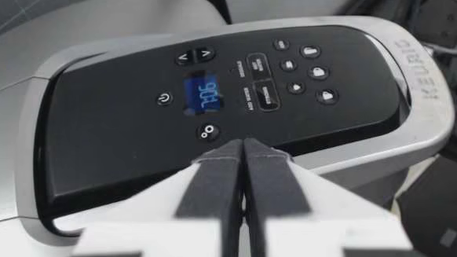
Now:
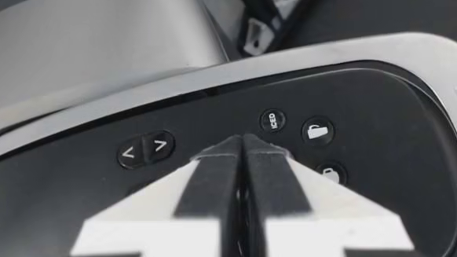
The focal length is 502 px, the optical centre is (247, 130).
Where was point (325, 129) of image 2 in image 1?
[314, 51]
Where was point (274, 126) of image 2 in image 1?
[281, 48]
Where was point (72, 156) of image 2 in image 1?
[138, 64]
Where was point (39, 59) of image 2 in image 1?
[113, 25]
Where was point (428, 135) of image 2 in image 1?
[378, 58]
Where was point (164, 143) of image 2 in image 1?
[207, 55]
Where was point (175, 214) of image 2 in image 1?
on the gripper
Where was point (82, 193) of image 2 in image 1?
[143, 83]
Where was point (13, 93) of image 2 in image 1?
[91, 41]
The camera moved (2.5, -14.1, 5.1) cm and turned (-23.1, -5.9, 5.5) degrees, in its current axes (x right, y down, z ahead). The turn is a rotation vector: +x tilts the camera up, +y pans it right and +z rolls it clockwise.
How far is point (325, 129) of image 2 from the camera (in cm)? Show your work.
Same point in image 1: (314, 51)
Lens distortion: small
Corrected for the turn = (314, 51) rotated by (23.1, 5.9, -5.5) degrees = (364, -199)
Shift in y = -199 − 129 = -328 px
Pixels from centre = -199 − 130 = -329 px
Depth = (focal length × move down − pixels from centre × move ahead) ÷ shift = (502 × (-14.1) − (-329) × 5.1) ÷ (-328) = (-7078.2 − (-1677.9)) ÷ (-328) = -5400.3 ÷ (-328) = 16.5 cm
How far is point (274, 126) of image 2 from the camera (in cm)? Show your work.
Same point in image 1: (281, 48)
Lens distortion: small
Corrected for the turn = (281, 48) rotated by (23.1, 5.9, -5.5) degrees = (324, -197)
Shift in y = -197 − 126 = -323 px
Pixels from centre = -197 − 130 = -327 px
Depth = (focal length × move down − pixels from centre × move ahead) ÷ shift = (502 × (-14.1) − (-327) × 5.1) ÷ (-323) = (-7078.2 − (-1667.7)) ÷ (-323) = -5410.5 ÷ (-323) = 16.8 cm
